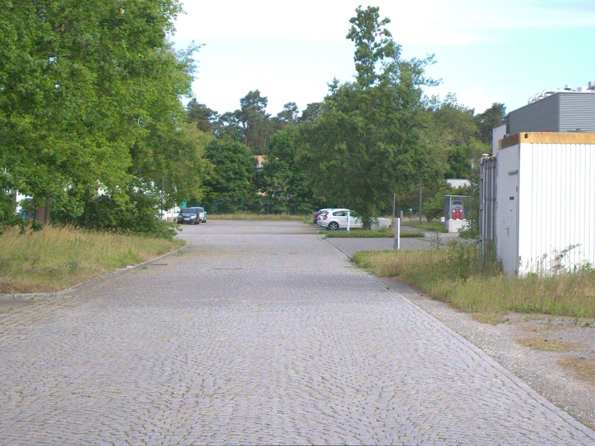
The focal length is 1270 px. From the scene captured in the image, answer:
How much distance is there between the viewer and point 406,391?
35.4 ft

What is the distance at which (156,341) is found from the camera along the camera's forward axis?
14724 mm

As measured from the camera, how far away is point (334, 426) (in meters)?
8.88

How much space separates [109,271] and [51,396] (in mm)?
17573

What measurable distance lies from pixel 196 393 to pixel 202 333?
212 inches

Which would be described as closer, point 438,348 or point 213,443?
point 213,443

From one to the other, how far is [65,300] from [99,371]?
10236 mm

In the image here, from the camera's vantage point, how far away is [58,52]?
71.9 ft

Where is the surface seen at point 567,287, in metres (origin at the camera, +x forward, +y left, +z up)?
(19.58, -4.15, -0.99)

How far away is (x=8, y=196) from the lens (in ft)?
77.9

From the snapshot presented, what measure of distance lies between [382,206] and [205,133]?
2957 cm

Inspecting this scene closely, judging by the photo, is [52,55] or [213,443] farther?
[52,55]

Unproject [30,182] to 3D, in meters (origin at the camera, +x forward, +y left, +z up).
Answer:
(21.19, 4.44, 0.67)

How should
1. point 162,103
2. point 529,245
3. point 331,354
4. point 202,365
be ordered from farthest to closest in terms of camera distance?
1. point 162,103
2. point 529,245
3. point 331,354
4. point 202,365

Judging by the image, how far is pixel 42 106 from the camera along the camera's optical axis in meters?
21.1

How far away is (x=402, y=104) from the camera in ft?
250

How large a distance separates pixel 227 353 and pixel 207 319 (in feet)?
14.9

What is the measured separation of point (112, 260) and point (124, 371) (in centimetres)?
1920

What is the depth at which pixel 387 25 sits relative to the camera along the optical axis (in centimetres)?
7772

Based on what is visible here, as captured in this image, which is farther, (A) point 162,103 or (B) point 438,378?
(A) point 162,103

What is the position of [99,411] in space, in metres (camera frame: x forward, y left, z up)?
(9.65, 1.49, -1.42)

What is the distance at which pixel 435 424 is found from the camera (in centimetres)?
912

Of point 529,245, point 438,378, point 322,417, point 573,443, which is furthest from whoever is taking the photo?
point 529,245
